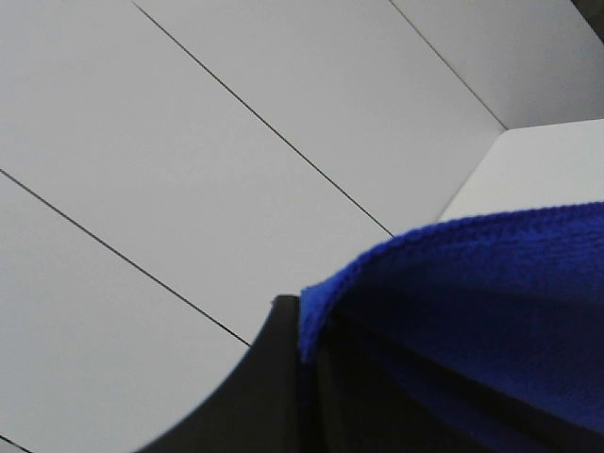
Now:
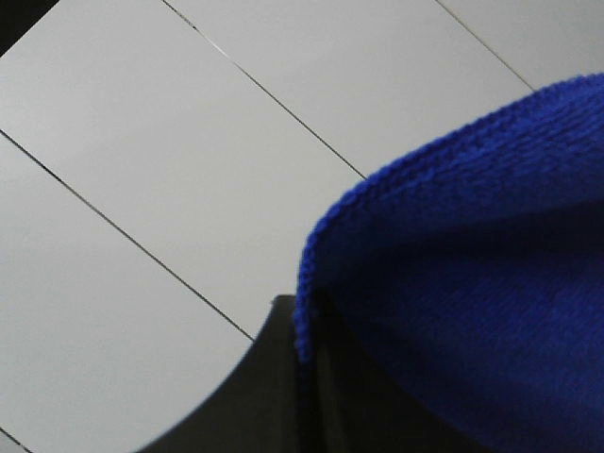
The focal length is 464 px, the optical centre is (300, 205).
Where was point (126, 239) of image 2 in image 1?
[20, 188]
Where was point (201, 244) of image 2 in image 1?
[102, 193]
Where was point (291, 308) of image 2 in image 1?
on the gripper
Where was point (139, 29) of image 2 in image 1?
out of view
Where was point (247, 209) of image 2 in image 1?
[150, 156]
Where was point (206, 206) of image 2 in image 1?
[105, 153]
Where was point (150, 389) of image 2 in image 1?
[56, 334]
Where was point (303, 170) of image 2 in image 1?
[207, 117]
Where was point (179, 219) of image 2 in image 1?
[77, 167]
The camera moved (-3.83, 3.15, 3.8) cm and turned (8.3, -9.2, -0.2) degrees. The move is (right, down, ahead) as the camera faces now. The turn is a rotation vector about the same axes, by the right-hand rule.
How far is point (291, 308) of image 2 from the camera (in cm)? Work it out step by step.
In image 1: it moves with the camera, so can't triangulate
Depth by eye: about 10.7 cm
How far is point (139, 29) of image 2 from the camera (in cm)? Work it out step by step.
In image 1: out of view, so can't triangulate
Depth by eye: about 89.5 cm
